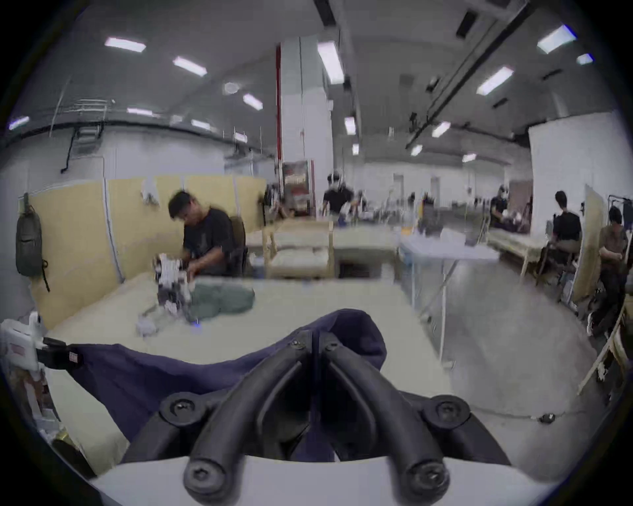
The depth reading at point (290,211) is 3.28 m.
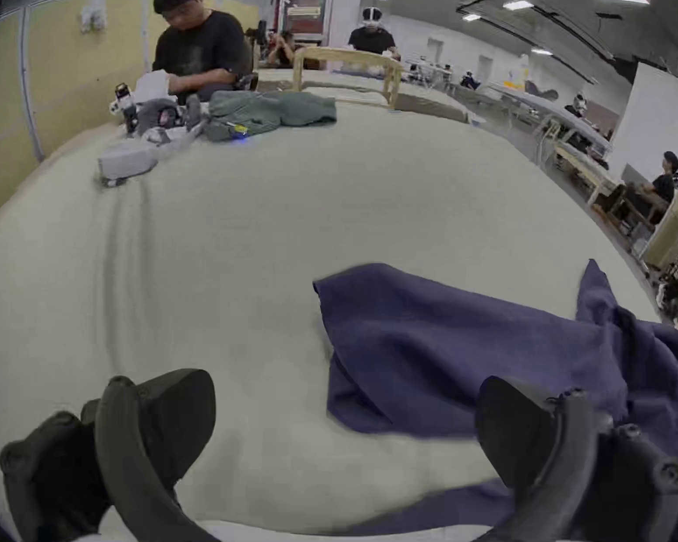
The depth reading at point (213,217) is 0.25 m.
